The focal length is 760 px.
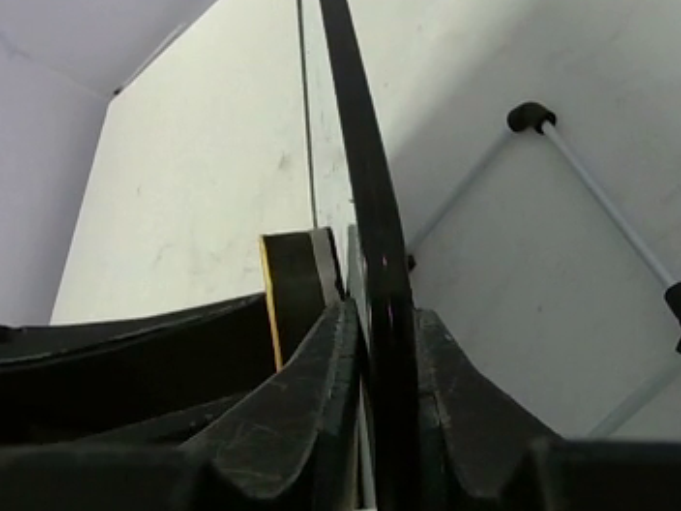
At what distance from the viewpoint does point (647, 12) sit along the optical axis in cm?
30.7

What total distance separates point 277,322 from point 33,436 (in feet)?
0.209

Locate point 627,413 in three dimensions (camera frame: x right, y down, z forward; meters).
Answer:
(0.099, 0.054, 0.260)

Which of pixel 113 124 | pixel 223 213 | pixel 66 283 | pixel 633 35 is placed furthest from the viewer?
pixel 113 124

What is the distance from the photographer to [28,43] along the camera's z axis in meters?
0.969

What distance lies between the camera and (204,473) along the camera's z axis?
0.131 ft

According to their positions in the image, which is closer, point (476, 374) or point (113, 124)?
point (476, 374)

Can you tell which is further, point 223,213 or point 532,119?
point 223,213

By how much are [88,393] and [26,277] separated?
0.826 metres

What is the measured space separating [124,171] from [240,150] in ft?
0.956

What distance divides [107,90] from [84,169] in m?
0.118

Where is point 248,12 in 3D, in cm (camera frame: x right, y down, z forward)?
(-8.5, -22.6, 70.2)

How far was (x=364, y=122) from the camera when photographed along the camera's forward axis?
4.96 inches

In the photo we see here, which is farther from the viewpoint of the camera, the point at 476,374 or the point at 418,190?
the point at 418,190

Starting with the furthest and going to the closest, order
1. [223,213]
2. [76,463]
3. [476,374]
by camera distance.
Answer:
[223,213] → [476,374] → [76,463]

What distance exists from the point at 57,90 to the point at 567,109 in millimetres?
852

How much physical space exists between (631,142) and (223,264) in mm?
344

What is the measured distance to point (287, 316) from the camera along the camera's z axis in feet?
0.537

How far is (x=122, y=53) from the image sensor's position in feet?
3.191

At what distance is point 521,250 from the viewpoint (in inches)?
12.83

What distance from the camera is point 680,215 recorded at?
26.7 cm

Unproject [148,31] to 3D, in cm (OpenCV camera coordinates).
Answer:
(-23.3, -27.2, 92.6)

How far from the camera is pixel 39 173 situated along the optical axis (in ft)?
3.217
